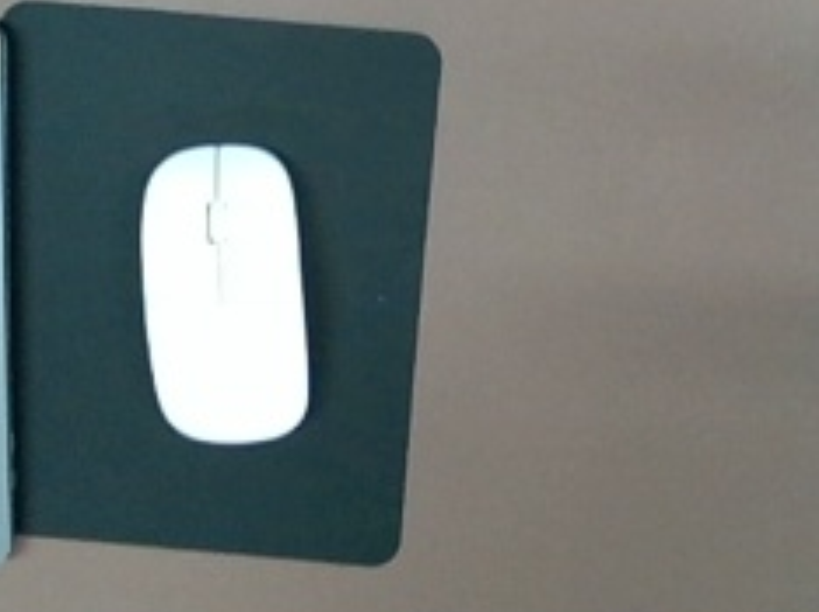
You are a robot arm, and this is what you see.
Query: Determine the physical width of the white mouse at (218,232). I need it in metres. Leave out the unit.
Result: 0.059
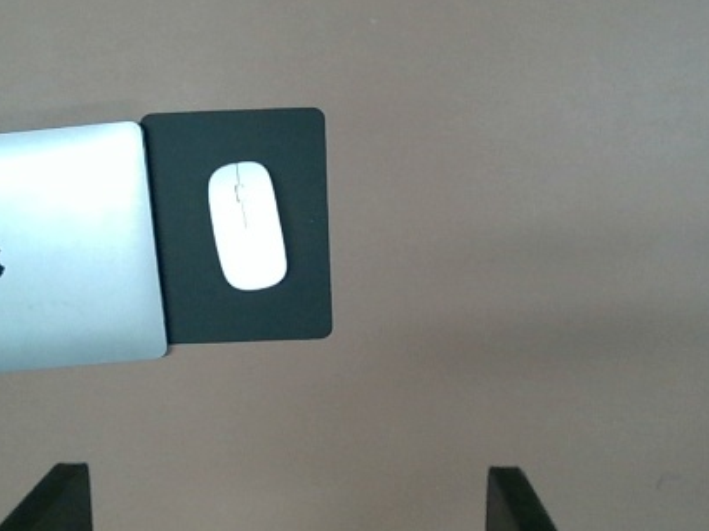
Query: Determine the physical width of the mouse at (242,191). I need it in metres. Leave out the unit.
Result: 0.056
